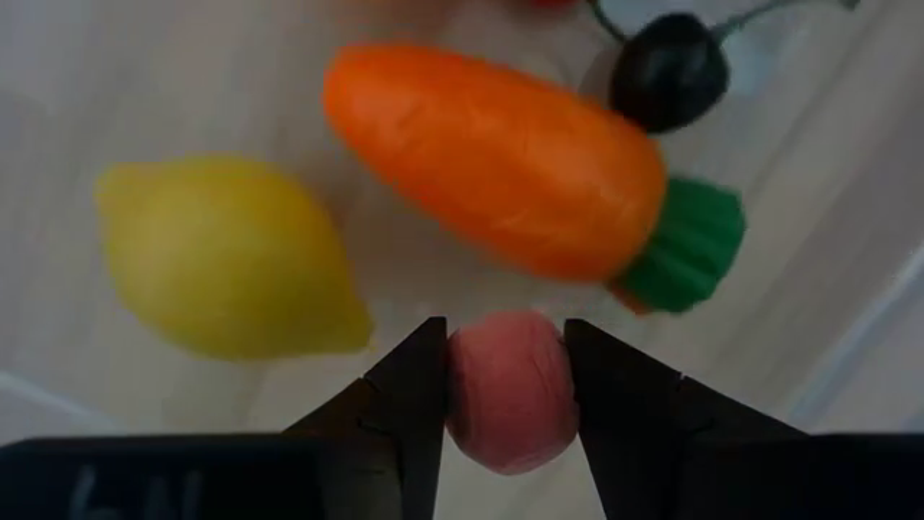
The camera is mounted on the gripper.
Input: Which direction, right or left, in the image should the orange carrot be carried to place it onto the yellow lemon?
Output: left
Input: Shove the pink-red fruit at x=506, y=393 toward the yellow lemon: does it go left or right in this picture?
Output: left
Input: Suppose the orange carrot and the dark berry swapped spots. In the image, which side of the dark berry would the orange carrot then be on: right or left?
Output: right
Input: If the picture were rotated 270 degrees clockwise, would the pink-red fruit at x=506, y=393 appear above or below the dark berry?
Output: below
